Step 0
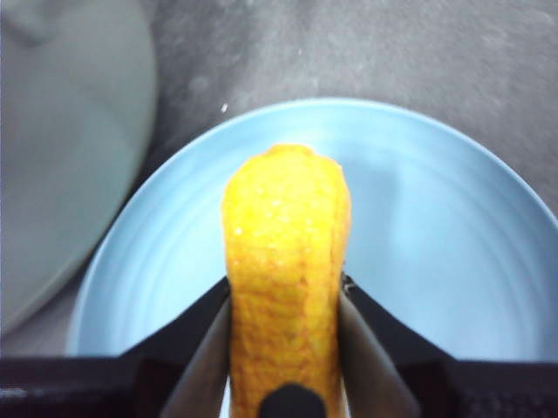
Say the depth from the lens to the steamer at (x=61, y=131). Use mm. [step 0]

137 mm.

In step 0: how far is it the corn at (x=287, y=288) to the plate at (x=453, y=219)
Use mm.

106 mm.

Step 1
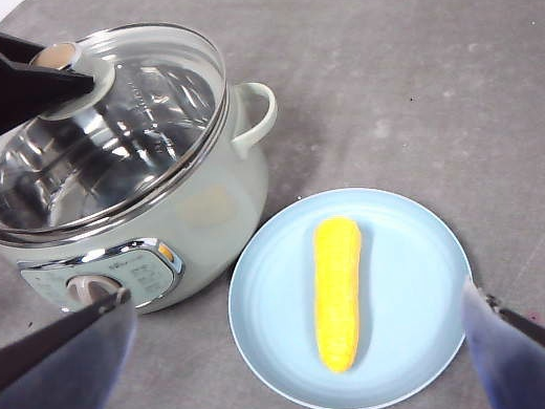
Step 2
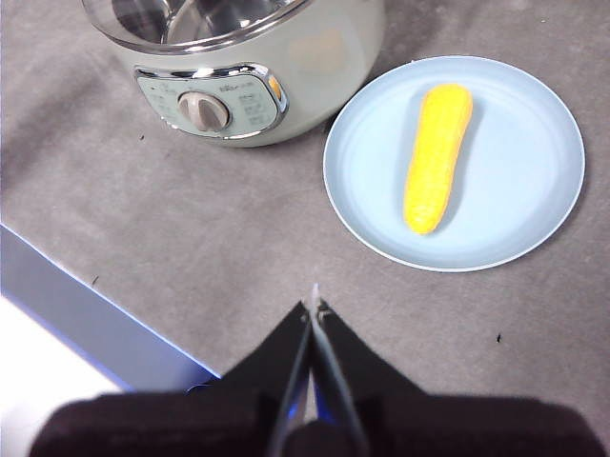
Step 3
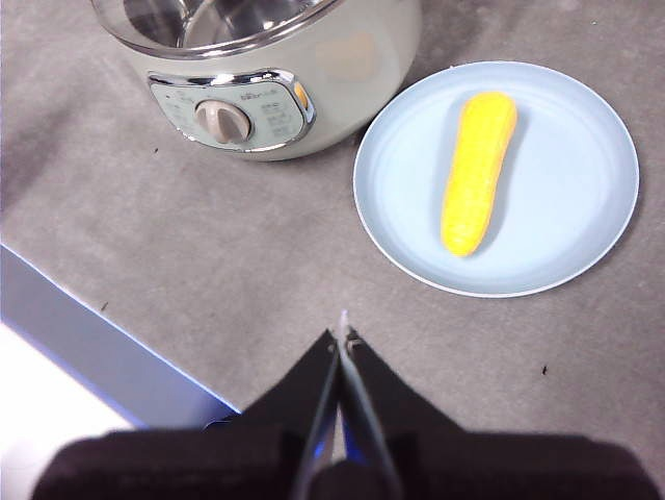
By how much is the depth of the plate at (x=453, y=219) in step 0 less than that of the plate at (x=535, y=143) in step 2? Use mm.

184 mm.

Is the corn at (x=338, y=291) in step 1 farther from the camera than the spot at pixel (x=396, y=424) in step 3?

Yes.

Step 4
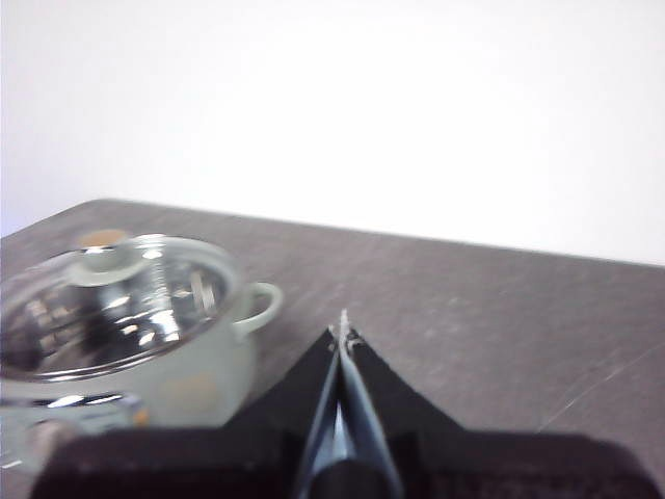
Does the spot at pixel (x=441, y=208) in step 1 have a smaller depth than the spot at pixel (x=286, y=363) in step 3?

No.

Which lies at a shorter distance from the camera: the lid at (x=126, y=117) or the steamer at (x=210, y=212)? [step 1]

The steamer.

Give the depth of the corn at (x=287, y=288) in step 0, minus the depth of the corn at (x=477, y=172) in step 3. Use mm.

-234 mm.

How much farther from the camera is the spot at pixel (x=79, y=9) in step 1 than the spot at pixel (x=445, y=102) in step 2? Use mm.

537 mm.

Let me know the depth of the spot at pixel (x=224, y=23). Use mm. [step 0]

235 mm.

